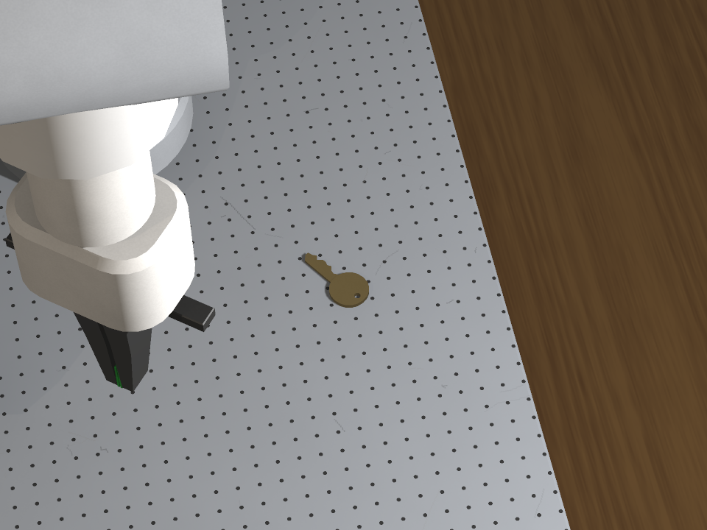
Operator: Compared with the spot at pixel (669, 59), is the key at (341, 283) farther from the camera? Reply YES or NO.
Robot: NO
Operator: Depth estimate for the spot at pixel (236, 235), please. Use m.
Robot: 1.3m
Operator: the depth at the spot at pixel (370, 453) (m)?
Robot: 1.2m
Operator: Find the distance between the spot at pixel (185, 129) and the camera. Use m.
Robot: 1.3m
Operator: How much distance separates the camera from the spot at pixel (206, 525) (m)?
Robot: 1.2m
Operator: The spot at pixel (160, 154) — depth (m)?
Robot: 1.3m
